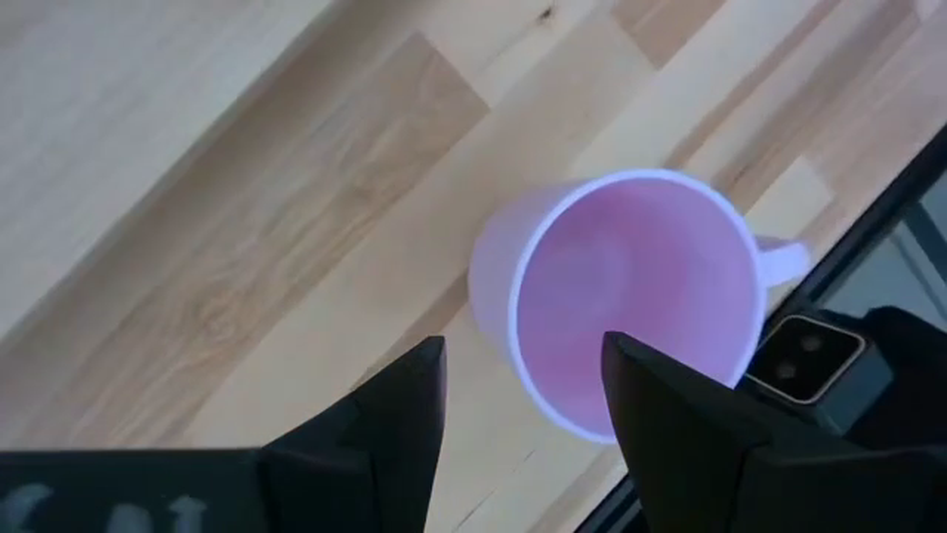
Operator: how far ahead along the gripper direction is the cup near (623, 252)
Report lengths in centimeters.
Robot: 11.6
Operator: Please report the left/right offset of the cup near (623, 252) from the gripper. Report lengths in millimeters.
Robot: right: 57
